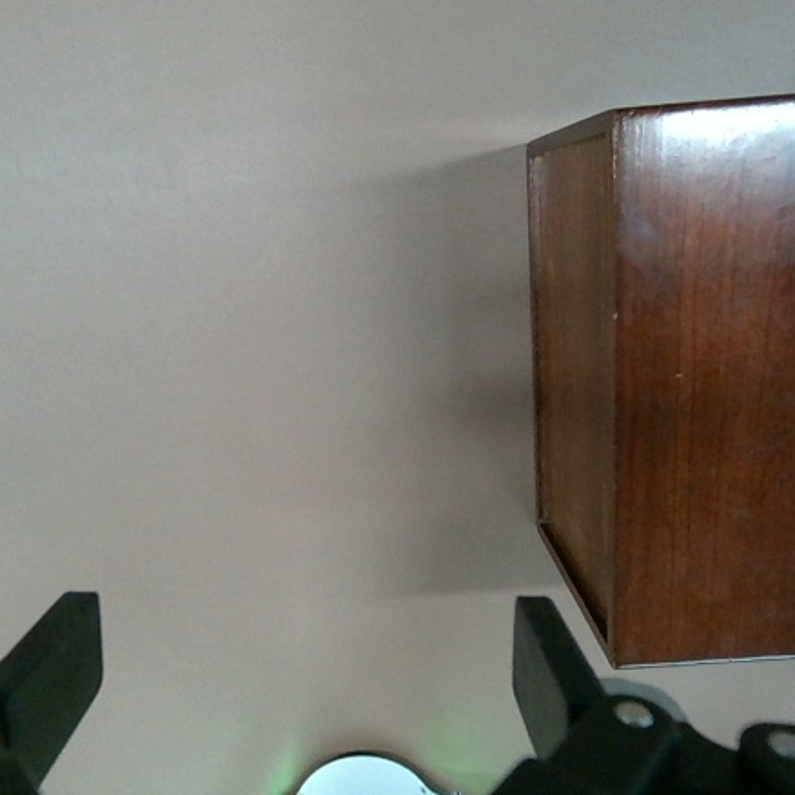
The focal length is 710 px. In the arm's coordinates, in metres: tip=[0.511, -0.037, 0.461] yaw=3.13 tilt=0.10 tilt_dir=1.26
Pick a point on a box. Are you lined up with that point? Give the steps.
Box: at (730, 249)
Where the gripper would land: (353, 343)
Error right in the image ≈ 0.218 m
Error up in the image ≈ 0.081 m
Image right, in the arm's axes = (cos(yaw), sin(yaw)) = (cos(3.13), sin(3.13)) = (-1.000, 0.012)
Image up, in the arm's axes = (-sin(yaw), cos(yaw)) = (-0.012, -1.000)
Move = error right * image right + error up * image up = 0.218 * (-1.000, 0.012) + 0.081 * (-0.012, -1.000) = (-0.219, -0.078) m
New position = tip + move = (0.511, -0.037) + (-0.219, -0.078) = (0.292, -0.115) m
Distance to move = sqrt((-0.219)^2 + (-0.078)^2) = 0.232 m
Lined up (within 0.02 m)? 0.232 >= 0.02, so no
